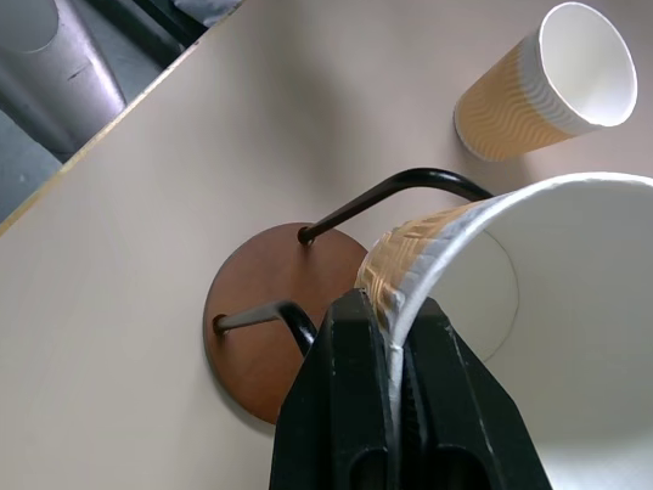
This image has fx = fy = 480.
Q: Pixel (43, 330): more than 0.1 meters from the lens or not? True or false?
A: true
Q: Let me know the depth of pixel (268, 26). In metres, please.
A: 0.291
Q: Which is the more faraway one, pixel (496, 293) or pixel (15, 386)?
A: pixel (15, 386)
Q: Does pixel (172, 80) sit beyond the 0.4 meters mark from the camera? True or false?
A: false
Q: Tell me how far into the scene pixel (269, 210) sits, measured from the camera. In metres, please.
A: 0.269
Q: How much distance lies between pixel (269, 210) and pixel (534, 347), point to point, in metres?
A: 0.164
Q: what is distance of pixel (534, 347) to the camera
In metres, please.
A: 0.145
